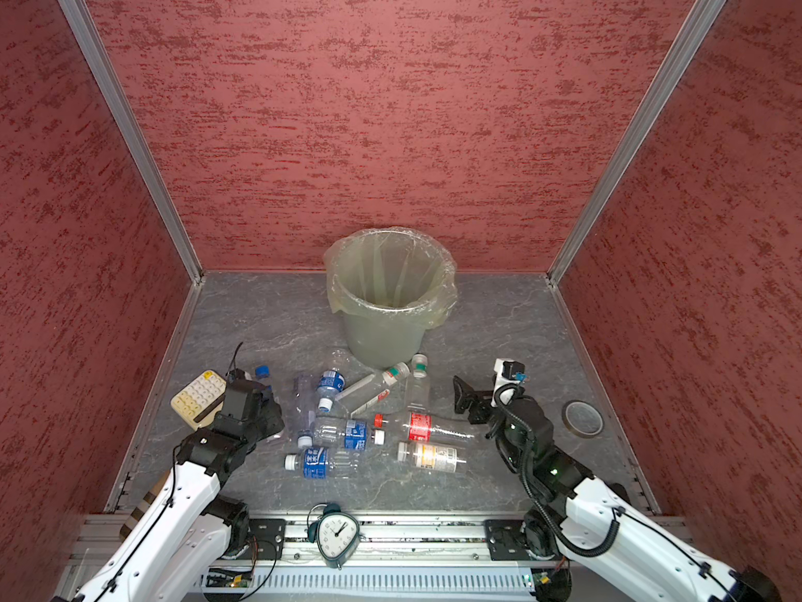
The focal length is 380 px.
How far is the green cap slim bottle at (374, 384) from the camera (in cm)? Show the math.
Physical size ≈ 20.0 cm
Endpoints: (339, 404), (408, 365)
Apparent size = √((408 − 339)² + (404 − 365)²) = 79 px
Depth = focal length × physical size ÷ apparent size = 380 × 20.0 ÷ 79 = 96.2 cm
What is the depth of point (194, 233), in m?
1.163
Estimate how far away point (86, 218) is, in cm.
77.6
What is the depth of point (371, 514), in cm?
80.5
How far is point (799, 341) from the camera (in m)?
0.574
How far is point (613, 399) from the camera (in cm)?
99.7
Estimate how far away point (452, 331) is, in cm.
109.7
